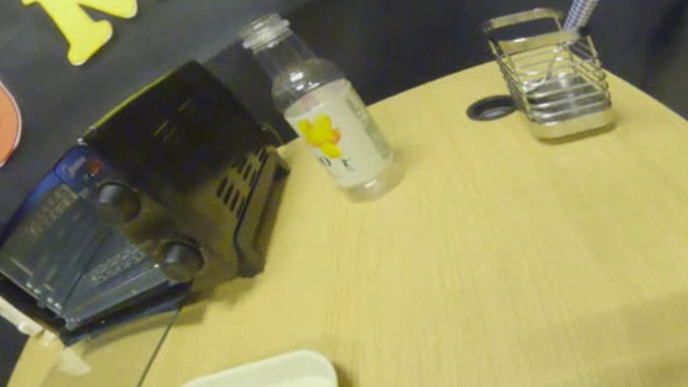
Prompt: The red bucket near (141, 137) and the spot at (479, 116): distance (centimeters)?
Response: I can't spot any red bucket.

